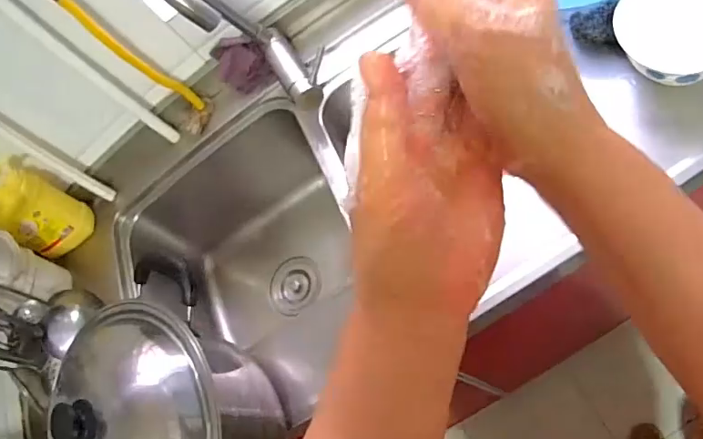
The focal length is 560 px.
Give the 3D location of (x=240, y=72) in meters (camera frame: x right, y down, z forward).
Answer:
(-0.184, -0.233, 0.872)

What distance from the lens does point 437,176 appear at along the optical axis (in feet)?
0.86

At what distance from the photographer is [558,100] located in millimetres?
220

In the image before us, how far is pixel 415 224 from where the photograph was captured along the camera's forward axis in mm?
227

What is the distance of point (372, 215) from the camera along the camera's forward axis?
0.745 ft

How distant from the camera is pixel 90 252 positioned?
95.7 centimetres

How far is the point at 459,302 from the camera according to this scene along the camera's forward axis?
0.795 ft

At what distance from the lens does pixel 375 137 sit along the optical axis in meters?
0.22

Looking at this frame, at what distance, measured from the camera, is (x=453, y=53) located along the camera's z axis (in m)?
0.23

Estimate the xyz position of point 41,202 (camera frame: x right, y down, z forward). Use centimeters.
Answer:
(-54.9, -3.4, 87.5)

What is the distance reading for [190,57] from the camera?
0.90 meters
